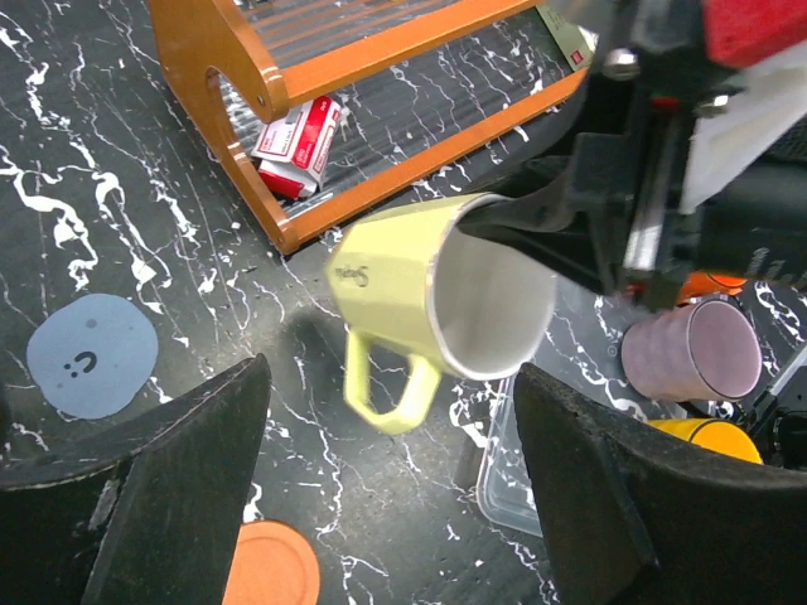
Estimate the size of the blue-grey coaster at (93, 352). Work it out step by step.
Actual span ≈ 8.2 cm
Opposite edges: (52, 314), (134, 396)
Span in pixels = √((134 − 52)² + (396 − 314)²) = 116 px
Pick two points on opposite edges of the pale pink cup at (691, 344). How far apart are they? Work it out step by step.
Actual span ≈ 8.4 cm
Opposite edges: (691, 305), (691, 398)
Span in pixels = 398 − 305 = 93 px
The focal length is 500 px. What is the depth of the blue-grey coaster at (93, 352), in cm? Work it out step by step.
Distance = focal length × actual span ÷ span in pixels = 500 × 8.2 ÷ 116 = 35.3 cm
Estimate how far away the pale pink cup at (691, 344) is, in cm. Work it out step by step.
Distance = focal length × actual span ÷ span in pixels = 500 × 8.4 ÷ 93 = 45.2 cm
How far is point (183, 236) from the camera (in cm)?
39.3
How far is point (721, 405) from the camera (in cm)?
52.8
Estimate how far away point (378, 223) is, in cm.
24.8
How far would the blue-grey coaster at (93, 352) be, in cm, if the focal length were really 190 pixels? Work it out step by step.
Distance = focal length × actual span ÷ span in pixels = 190 × 8.2 ÷ 116 = 13.4 cm
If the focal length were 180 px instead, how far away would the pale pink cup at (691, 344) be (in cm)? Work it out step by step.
Distance = focal length × actual span ÷ span in pixels = 180 × 8.4 ÷ 93 = 16.3 cm
